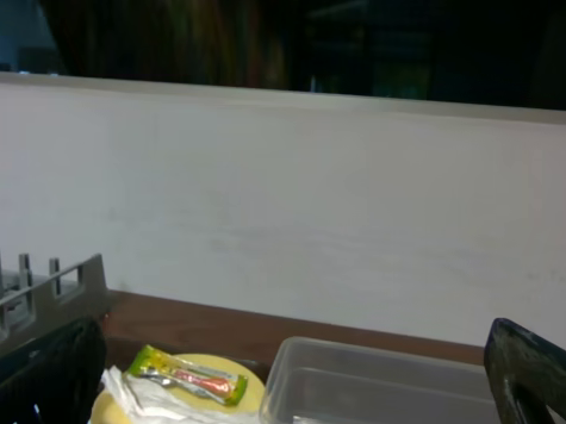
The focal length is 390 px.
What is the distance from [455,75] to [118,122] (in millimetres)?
554

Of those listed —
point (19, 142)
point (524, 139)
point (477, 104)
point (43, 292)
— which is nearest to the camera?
point (43, 292)

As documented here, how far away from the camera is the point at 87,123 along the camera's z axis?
0.665m

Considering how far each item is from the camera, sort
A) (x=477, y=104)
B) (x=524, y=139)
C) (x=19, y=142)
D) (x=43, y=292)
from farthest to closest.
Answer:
(x=19, y=142), (x=477, y=104), (x=524, y=139), (x=43, y=292)

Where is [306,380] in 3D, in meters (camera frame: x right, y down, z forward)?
(0.026, 0.181, 0.415)

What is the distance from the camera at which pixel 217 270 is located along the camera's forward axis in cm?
67.3

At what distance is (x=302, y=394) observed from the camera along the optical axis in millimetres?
420

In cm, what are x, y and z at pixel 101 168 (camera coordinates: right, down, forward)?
(-31.5, -7.6, 67.5)

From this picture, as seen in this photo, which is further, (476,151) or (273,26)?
(273,26)

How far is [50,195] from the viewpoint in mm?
702

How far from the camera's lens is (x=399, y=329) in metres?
0.636

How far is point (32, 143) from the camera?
0.690 m

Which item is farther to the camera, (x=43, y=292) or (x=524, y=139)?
(x=524, y=139)

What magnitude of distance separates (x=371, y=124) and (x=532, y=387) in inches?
21.33

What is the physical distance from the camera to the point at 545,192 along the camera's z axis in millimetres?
559

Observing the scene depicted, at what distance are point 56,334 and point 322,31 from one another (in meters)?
0.632

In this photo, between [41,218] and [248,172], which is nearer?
[248,172]

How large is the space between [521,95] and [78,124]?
72.6cm

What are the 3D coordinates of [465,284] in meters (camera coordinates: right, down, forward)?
(0.288, 0.114, 0.604)

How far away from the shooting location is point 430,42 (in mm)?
593

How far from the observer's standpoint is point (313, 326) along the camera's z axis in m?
0.645

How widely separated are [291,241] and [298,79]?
0.268 meters

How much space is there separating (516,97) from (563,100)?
0.067m
